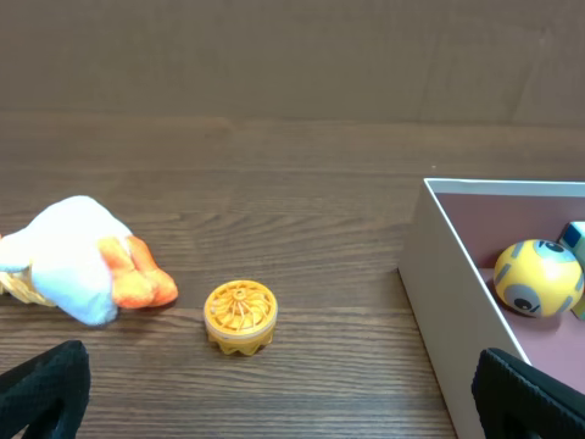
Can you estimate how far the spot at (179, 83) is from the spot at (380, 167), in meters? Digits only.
0.31
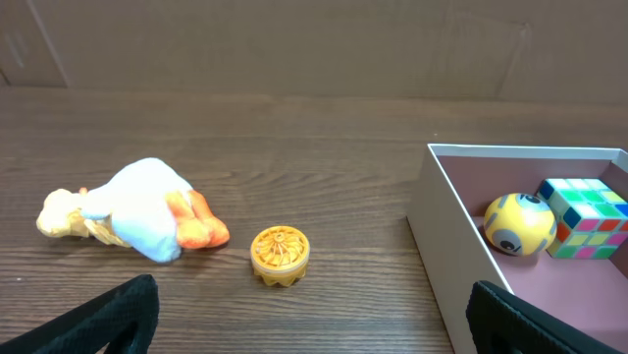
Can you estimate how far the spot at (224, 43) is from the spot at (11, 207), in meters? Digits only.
0.37
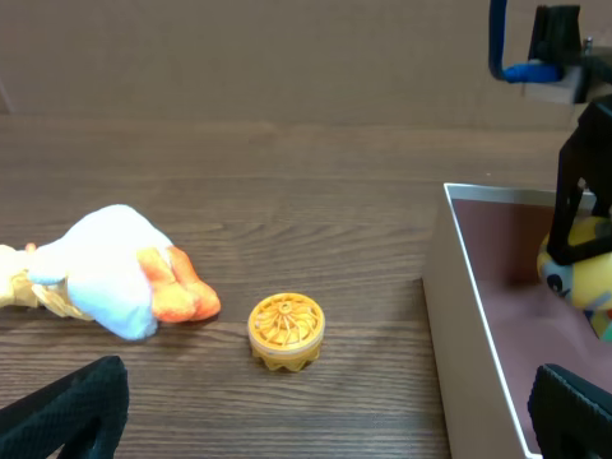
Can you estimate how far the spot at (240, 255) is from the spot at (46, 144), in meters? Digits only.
0.35
